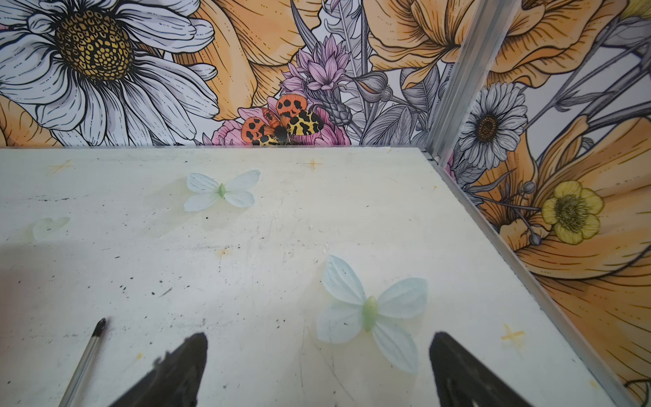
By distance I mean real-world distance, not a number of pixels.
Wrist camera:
Operator: How far apart, point to point, are the spot at pixel (410, 223) and the spot at pixel (94, 196)?
Robot: Roughly 412 millimetres.
Operator: depth from camera for the spot at pixel (474, 316)
Robot: 210 millimetres or so.
Operator: How much distance separates the camera from the spot at pixel (410, 223)?
Robot: 288 millimetres or so.
Operator: What's the range from the camera to the spot at pixel (94, 196)?
Robot: Looks like 299 millimetres.
Operator: Of the spot at pixel (202, 203) and the spot at pixel (558, 337), which sits deeper in the scene?
Robot: The spot at pixel (202, 203) is farther.
Operator: How far away from the viewer does the spot at pixel (328, 276) sit?
Robot: Around 231 millimetres.
